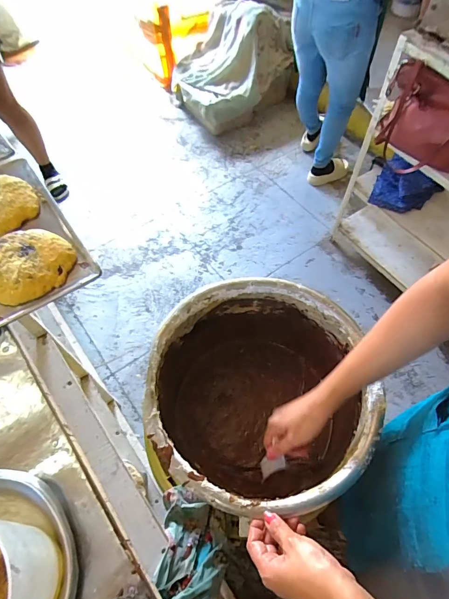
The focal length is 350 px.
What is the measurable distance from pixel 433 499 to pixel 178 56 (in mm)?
2742

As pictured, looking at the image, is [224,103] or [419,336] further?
[224,103]

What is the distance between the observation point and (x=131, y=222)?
6.061ft

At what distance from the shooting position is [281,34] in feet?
7.307

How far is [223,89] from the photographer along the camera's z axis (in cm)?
207.7

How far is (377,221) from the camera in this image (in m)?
1.641

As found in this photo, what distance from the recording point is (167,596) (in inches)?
20.78

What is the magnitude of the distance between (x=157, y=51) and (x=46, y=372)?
91.44 inches

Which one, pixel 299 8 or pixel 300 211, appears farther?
pixel 300 211

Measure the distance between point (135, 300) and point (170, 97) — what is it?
1.504 metres

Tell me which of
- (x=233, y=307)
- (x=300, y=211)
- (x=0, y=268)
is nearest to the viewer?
(x=0, y=268)

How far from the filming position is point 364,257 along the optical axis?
1600 millimetres

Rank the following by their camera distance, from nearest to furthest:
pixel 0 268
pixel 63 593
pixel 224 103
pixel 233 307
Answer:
pixel 63 593
pixel 0 268
pixel 233 307
pixel 224 103

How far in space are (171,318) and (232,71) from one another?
7.414 feet

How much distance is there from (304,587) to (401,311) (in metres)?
0.308

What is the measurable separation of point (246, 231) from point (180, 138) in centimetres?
80.9

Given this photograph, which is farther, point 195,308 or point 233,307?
point 233,307

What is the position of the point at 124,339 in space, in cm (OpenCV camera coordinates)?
(-40.9, 17.0, 148.0)

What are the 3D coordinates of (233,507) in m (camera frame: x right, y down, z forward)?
(0.012, 0.259, 0.426)

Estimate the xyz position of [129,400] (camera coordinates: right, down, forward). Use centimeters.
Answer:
(-35.1, 37.8, 132.4)

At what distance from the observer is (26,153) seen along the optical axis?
1.927 meters

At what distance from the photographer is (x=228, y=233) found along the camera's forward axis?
70.13 inches

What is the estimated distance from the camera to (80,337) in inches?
57.48
